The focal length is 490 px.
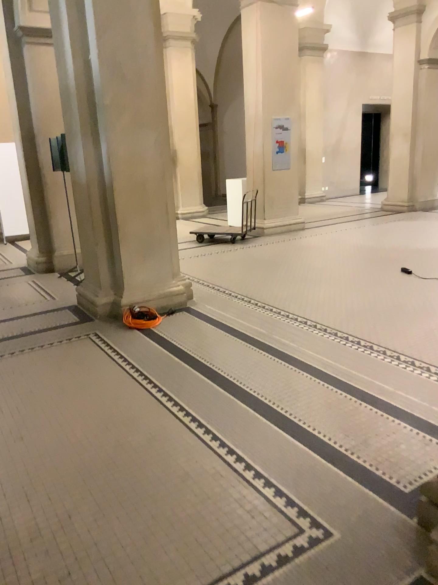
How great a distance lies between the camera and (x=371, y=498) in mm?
2168

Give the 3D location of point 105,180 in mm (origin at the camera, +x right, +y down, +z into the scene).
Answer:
(-1070, -996, 4594)

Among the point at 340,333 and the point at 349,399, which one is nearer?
the point at 349,399

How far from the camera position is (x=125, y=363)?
3775 mm

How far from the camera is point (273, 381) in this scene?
11.0 ft

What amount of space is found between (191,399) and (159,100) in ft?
9.71

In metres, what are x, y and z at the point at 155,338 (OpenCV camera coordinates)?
(-0.56, 0.46, 4.31)

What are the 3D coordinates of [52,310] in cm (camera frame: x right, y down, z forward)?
(-170, 25, 499)

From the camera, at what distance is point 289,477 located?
2.33 m

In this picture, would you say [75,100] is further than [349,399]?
Yes

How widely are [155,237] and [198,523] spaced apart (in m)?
3.27

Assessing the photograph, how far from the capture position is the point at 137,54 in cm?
443

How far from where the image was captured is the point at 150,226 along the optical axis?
4.87m

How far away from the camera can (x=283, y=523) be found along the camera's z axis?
6.74 ft

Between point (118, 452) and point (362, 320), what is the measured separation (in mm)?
2632

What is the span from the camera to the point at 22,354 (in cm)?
403

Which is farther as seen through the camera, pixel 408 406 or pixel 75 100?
pixel 75 100

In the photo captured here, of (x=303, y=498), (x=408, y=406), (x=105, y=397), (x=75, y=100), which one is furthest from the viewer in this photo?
(x=75, y=100)

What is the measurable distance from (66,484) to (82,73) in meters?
3.56

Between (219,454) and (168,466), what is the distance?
0.88 ft

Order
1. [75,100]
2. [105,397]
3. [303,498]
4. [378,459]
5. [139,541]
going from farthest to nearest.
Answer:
[75,100] → [105,397] → [378,459] → [303,498] → [139,541]

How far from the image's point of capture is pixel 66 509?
222cm

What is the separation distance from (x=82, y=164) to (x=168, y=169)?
836mm
